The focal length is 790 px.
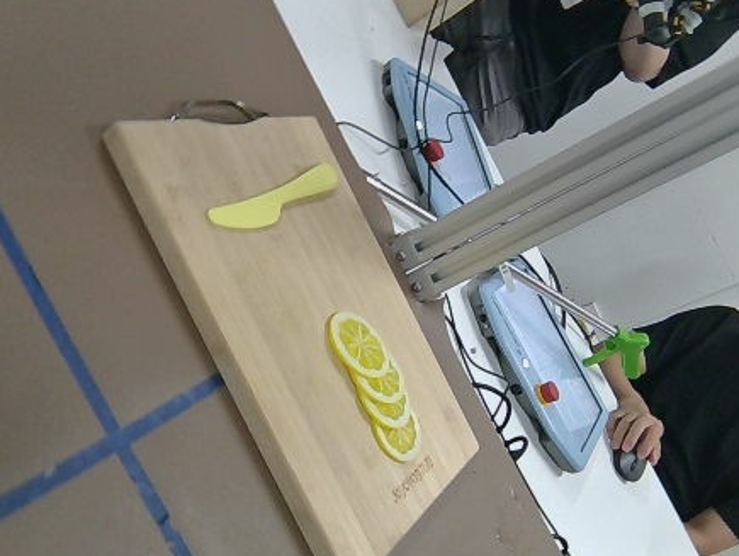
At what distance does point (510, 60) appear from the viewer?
1.64 m

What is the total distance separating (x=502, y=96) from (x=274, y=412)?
1288 millimetres

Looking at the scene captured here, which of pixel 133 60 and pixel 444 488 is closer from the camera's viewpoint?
pixel 133 60

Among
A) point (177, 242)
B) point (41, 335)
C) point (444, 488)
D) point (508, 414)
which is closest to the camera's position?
point (41, 335)

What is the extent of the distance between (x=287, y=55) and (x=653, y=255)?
6.628ft

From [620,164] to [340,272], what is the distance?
24.0 cm

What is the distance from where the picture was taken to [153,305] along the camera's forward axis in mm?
483

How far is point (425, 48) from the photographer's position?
4.469 ft

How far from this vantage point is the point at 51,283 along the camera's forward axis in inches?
17.02

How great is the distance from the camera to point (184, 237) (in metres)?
0.50

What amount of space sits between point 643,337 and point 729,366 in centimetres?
36.4

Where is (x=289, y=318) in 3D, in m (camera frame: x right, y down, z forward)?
(-0.056, 0.029, 0.553)

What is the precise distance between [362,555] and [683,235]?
2209 mm

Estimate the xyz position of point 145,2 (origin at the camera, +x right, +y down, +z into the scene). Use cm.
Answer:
(-16.8, -20.6, 61.0)

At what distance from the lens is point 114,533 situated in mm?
395

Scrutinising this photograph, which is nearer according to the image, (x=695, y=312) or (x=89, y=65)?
(x=89, y=65)

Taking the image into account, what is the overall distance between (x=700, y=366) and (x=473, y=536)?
106.9 cm

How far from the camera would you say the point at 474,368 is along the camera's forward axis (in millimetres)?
1014

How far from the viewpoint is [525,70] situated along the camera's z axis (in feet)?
5.40

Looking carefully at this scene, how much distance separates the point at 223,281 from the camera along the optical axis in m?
0.52

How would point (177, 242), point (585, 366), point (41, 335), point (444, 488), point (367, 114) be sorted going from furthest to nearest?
1. point (585, 366)
2. point (367, 114)
3. point (444, 488)
4. point (177, 242)
5. point (41, 335)

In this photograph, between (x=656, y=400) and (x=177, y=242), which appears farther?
(x=656, y=400)

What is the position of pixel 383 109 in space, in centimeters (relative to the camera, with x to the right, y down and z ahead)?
(2.0, -23.6, 112.2)
